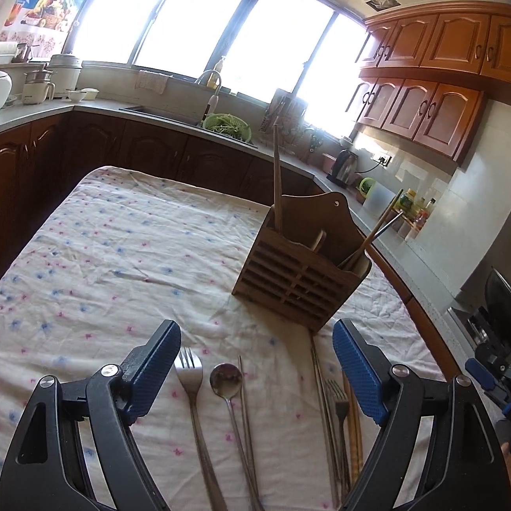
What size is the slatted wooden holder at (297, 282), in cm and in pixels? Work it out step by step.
True size ≈ 19.1 cm
Edges: (283, 315), (341, 193)
Apparent size = √((341 - 283)² + (315 - 193)²) = 135 px
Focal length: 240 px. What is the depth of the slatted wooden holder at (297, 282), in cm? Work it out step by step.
Depth = focal length × true size / apparent size = 240 × 19.1 / 135 = 34.0 cm
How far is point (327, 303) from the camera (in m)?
0.317
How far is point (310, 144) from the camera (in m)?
1.551
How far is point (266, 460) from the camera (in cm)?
17.2
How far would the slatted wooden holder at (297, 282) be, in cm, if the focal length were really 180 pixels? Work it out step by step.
Depth = focal length × true size / apparent size = 180 × 19.1 / 135 = 25.5 cm
